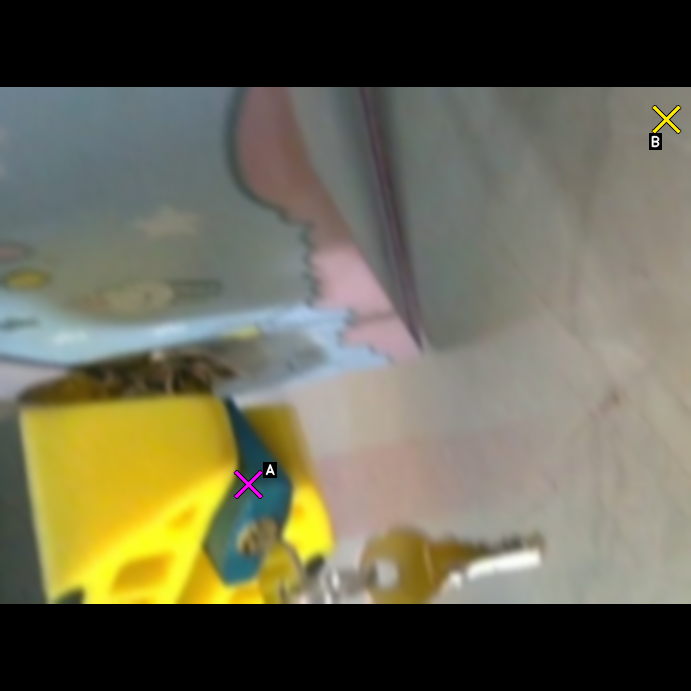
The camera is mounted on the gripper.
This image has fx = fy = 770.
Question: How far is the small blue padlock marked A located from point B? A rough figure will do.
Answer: 9 cm

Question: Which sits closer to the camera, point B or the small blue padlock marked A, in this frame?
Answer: point B

